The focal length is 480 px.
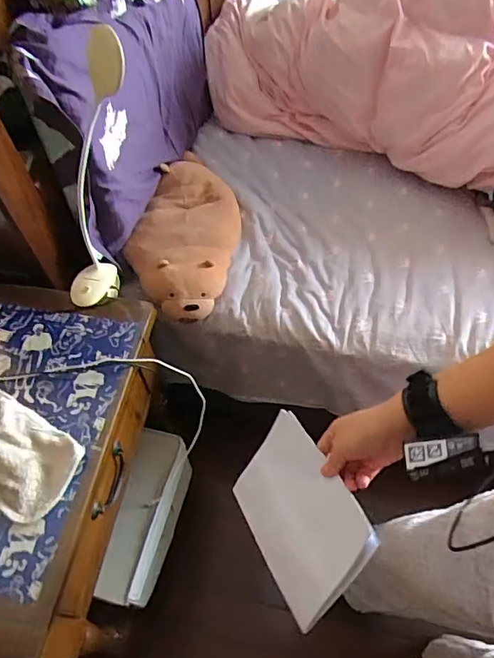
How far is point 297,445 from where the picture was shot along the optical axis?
1.980ft

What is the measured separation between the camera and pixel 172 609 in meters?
1.22

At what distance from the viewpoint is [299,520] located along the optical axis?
1.824ft

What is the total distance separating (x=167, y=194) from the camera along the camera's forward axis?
1052 millimetres

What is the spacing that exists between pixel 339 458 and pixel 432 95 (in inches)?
35.59

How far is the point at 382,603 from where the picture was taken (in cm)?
96.7

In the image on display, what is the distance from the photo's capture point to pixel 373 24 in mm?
1032

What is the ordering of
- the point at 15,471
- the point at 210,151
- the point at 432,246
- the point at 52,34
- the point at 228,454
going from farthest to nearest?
the point at 228,454 → the point at 210,151 → the point at 432,246 → the point at 52,34 → the point at 15,471

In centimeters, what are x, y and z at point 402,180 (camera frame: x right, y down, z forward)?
(37.8, -35.9, 116.5)

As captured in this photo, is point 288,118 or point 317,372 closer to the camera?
point 317,372

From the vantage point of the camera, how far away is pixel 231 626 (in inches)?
48.35

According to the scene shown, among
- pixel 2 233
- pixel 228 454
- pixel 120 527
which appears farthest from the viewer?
pixel 228 454

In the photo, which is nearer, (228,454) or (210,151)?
(210,151)

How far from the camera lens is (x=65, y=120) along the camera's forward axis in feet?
2.67

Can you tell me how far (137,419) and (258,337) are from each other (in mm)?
292

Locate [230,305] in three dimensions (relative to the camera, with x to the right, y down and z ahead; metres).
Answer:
(-0.032, -0.048, 0.987)

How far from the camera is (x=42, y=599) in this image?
61.9 centimetres

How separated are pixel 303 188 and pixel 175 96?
35.4cm

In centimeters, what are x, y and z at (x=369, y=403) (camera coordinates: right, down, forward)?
(26.7, 16.3, 103.4)

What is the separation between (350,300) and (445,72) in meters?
0.54

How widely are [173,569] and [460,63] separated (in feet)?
4.56

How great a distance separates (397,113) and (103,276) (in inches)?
29.76

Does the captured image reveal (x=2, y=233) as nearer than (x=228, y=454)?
Yes
